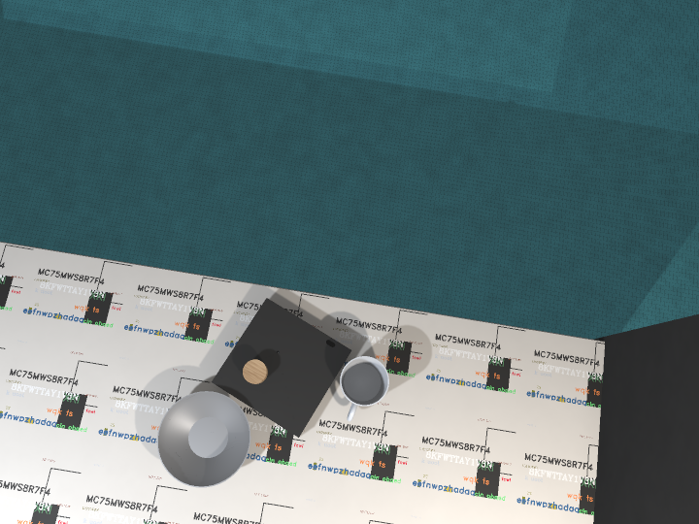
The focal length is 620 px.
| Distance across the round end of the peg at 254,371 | 1.7 in |
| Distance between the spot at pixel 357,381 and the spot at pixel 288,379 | 5.3 in |
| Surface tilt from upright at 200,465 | 49 deg |
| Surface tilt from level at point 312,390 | 0 deg |
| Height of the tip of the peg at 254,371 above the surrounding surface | 1.0 in |
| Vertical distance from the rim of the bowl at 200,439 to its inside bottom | 1.7 in |
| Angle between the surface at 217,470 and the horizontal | 43 deg |
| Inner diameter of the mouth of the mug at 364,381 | 3.4 in |
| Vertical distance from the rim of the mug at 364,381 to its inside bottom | 2.7 in |
